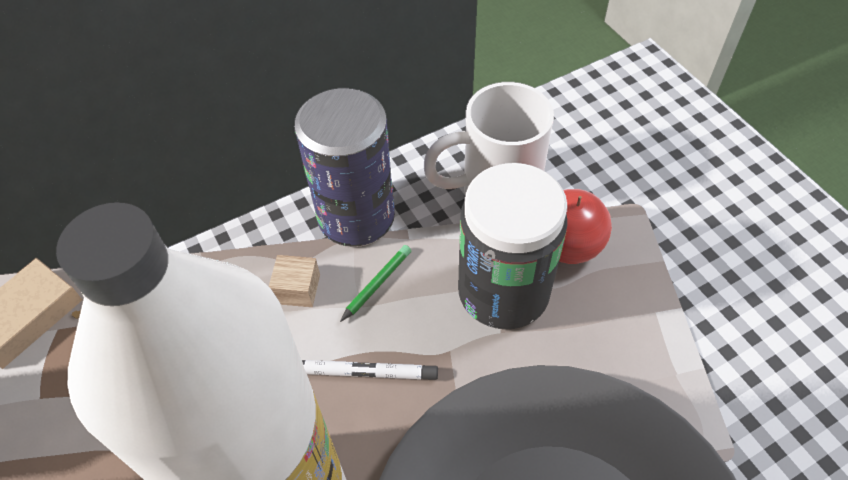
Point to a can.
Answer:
(347,165)

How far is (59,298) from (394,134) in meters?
0.713

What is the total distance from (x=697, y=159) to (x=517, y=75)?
117.1cm

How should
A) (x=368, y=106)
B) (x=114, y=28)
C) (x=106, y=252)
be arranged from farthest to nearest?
(x=114, y=28) > (x=368, y=106) > (x=106, y=252)

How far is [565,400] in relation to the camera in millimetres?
506

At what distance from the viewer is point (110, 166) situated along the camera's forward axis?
37.33 inches

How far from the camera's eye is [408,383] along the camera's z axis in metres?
0.532

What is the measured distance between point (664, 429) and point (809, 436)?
108 mm

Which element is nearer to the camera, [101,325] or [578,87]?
[101,325]

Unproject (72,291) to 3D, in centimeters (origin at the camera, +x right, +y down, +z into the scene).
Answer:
(-27.4, 4.0, 56.3)

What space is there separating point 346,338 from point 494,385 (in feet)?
0.398

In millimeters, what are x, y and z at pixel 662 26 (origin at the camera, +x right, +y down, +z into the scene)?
(557, -499, 1689)

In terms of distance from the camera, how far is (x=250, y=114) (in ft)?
3.296

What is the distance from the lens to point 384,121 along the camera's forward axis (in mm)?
519

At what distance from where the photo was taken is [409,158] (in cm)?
65.8

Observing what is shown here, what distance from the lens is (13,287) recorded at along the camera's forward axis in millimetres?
561

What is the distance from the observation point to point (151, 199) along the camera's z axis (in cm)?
102.7

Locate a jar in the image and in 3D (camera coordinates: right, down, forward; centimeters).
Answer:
(510, 244), at (5.5, 0.3, 46.0)

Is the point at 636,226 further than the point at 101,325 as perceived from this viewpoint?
Yes
